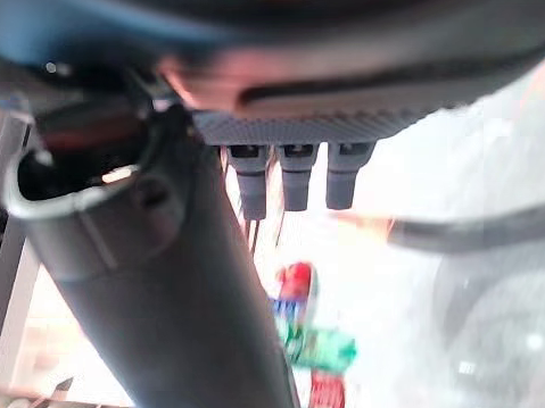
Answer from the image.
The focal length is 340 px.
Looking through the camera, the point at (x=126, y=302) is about 5.9 cm away.
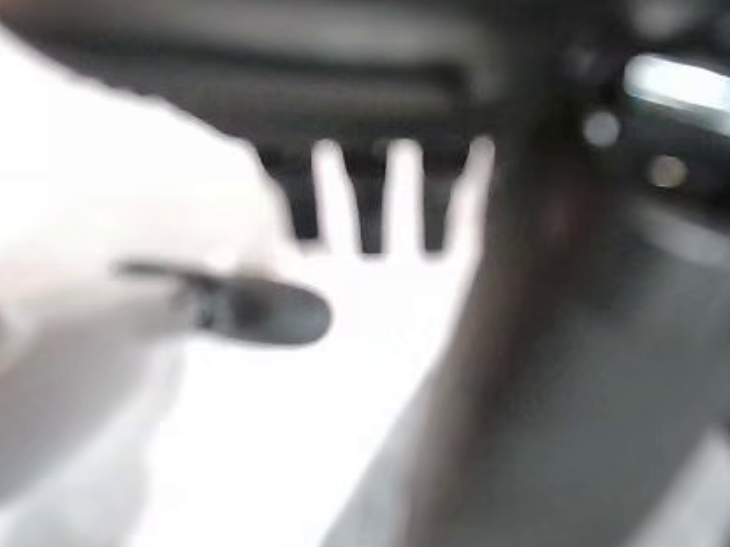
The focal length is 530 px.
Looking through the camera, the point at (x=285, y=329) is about 48.4 cm away.
